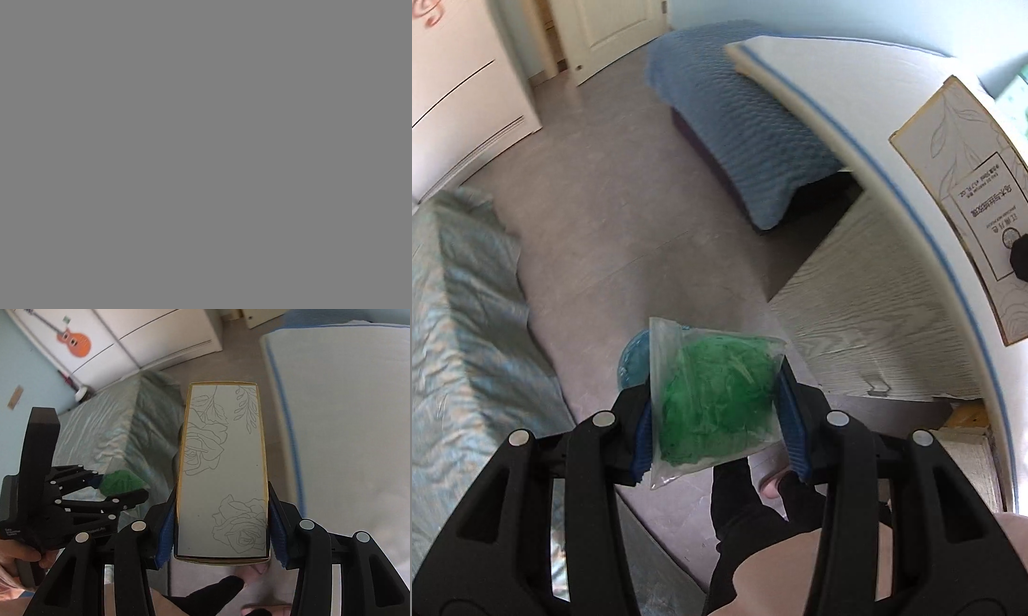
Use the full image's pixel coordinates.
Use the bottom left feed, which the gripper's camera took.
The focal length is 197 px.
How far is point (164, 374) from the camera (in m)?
1.137
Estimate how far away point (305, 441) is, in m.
0.211
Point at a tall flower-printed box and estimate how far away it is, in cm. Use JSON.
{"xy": [222, 471], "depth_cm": 10.2}
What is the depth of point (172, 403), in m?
1.127
